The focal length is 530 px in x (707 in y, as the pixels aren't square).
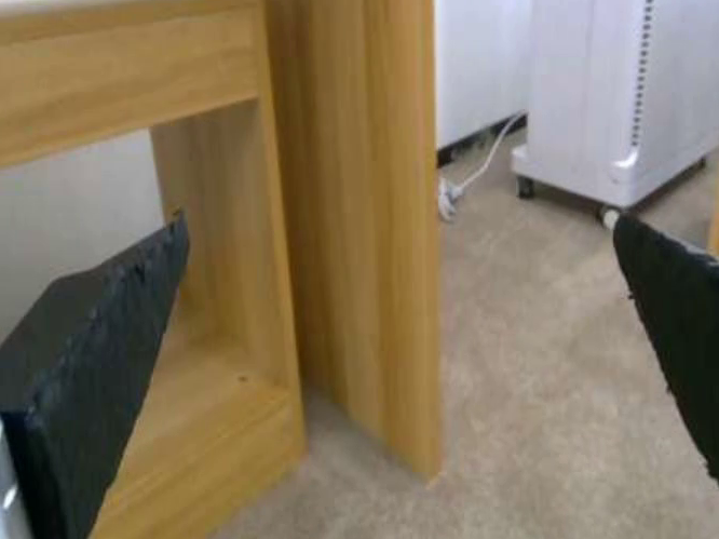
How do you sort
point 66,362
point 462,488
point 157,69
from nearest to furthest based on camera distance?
point 66,362, point 157,69, point 462,488

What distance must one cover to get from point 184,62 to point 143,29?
0.045m

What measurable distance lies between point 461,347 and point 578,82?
1.947 ft

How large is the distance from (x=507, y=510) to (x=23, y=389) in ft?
2.208

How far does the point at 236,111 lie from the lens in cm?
62.2

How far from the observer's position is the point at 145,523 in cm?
62.4

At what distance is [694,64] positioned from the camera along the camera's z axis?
1.232m

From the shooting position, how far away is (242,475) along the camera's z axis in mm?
701

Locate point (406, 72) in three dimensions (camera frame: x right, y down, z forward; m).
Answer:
(0.048, -0.151, 0.530)

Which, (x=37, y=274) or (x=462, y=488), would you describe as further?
(x=37, y=274)

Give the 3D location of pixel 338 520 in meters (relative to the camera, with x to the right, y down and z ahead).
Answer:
(-0.027, 0.240, 0.678)

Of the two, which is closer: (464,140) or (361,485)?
(361,485)

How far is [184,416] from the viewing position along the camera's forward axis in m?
0.704

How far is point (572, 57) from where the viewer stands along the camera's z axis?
117.8 centimetres

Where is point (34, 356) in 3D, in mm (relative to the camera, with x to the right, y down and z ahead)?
(-48, 10, 77)

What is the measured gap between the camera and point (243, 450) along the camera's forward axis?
0.693 metres

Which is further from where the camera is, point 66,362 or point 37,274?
point 37,274

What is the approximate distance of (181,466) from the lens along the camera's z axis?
0.638 m

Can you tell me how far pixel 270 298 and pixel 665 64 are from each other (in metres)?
0.980

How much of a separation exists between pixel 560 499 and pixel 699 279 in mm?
642

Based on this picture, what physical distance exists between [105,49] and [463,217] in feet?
3.316

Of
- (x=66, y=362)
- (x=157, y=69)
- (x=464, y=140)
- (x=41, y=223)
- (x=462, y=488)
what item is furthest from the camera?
(x=464, y=140)

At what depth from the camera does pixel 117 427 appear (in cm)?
9.0
